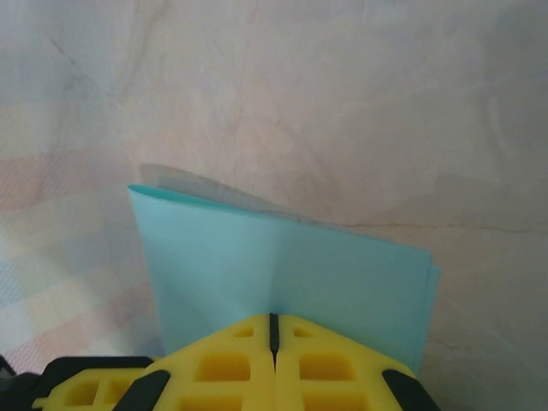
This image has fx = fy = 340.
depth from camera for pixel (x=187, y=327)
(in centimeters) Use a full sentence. The range from the camera to pixel (x=187, y=327) is 12.0 centimeters.
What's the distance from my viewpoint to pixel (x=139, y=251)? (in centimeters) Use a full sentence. From the viewpoint of this photo, pixel (x=139, y=251) is 13.3 centimeters away.
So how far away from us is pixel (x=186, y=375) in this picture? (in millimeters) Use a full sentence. The z-distance from the camera to pixel (x=186, y=375) is 62 millimeters.
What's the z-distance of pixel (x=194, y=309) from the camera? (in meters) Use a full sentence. The range from the camera to pixel (x=194, y=309) is 0.113 meters.
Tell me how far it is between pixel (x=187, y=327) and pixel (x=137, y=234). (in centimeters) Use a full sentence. Taking depth into account, pixel (x=187, y=327) and pixel (x=137, y=234) are 4.0 centimeters apart.
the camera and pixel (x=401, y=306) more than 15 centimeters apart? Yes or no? No.
